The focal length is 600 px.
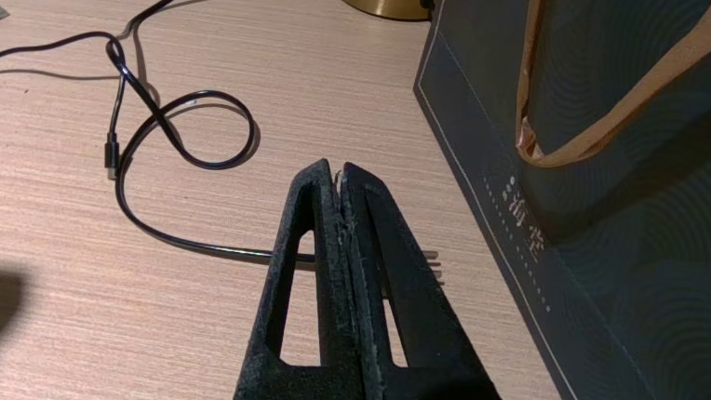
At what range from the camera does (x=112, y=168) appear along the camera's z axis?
0.366 metres

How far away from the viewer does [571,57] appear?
27.9cm

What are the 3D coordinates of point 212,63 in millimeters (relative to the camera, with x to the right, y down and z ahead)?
(-114, -107, 462)

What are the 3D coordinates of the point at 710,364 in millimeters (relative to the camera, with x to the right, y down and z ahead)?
(127, 60, 231)

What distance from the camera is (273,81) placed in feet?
1.499

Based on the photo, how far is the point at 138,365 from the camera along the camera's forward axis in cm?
28.9

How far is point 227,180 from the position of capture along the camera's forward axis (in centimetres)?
38.5

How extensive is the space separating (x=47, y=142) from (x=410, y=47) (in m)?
0.296

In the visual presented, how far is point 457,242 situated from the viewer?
0.384 metres

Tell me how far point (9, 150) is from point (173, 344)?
7.34 inches

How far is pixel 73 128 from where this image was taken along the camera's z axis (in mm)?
393

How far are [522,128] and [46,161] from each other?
0.949ft

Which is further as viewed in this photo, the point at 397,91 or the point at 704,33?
the point at 397,91

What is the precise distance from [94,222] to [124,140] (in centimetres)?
7.3

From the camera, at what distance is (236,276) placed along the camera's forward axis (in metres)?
0.334

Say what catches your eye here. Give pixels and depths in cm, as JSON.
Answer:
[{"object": "dark bag", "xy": [693, 172], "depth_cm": 22.9}]

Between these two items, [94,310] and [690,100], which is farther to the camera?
[94,310]

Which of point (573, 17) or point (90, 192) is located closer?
point (573, 17)
